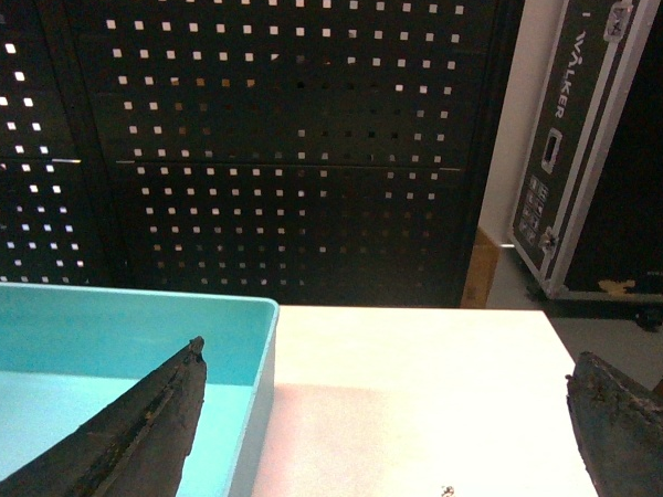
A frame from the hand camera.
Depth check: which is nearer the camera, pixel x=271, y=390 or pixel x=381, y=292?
pixel x=271, y=390
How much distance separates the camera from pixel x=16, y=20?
approx. 636 millimetres
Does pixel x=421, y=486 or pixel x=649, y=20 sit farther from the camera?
pixel x=649, y=20
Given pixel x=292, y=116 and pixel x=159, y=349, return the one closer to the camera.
pixel x=159, y=349
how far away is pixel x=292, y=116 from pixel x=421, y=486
approx. 551 millimetres
